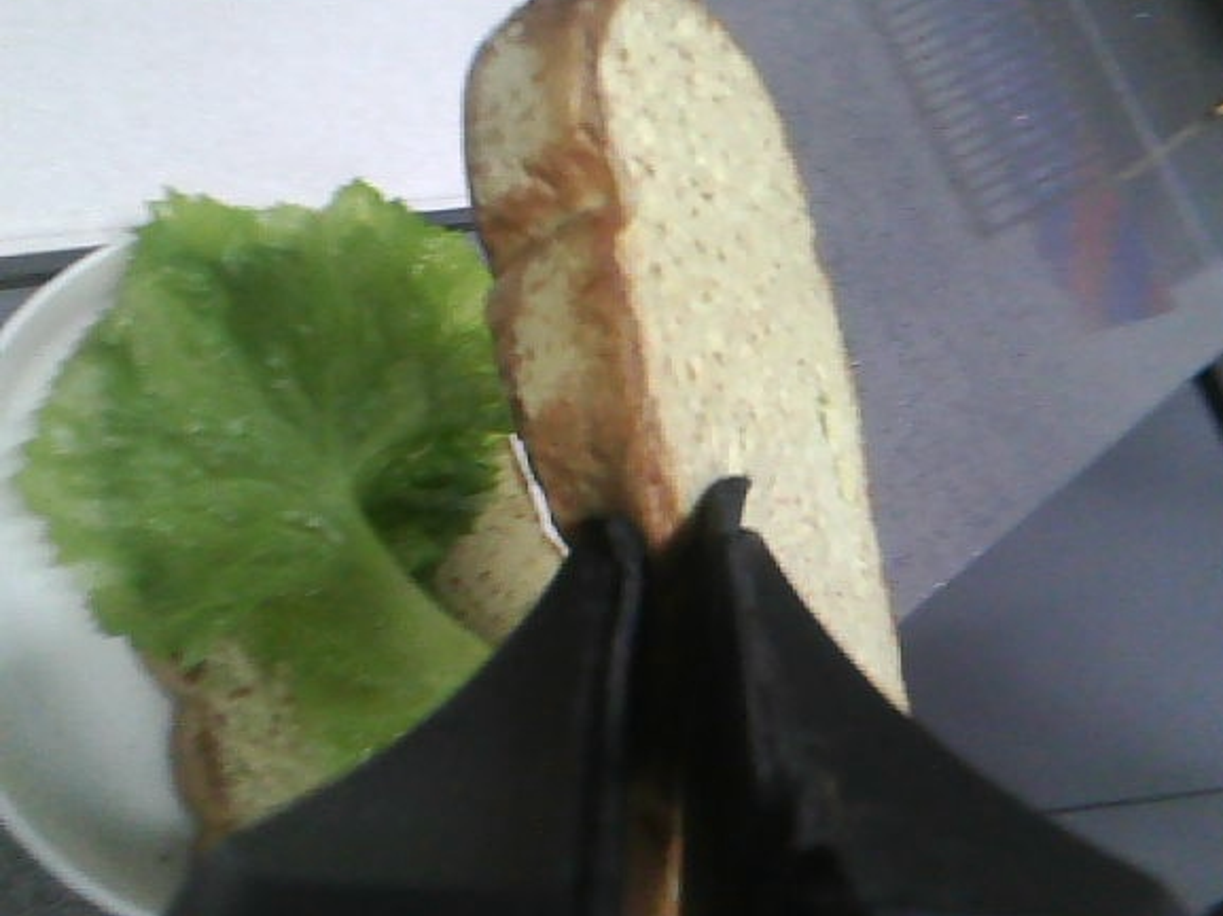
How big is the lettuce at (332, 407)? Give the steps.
Actual span ~ 12.6 cm
Edge pixels: (185, 669), (433, 228)
Span in pixels = sqrt((433 - 185)**2 + (669 - 228)**2) = 506 px
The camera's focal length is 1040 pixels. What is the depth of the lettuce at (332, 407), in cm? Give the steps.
Distance = focal length * actual span / span in pixels = 1040 * 12.6 / 506 = 25.9 cm
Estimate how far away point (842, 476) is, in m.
0.160
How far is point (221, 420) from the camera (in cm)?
23.7
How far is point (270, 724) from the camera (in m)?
0.222
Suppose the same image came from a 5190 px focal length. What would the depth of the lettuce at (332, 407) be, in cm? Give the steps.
Distance = focal length * actual span / span in pixels = 5190 * 12.6 / 506 = 129.2 cm
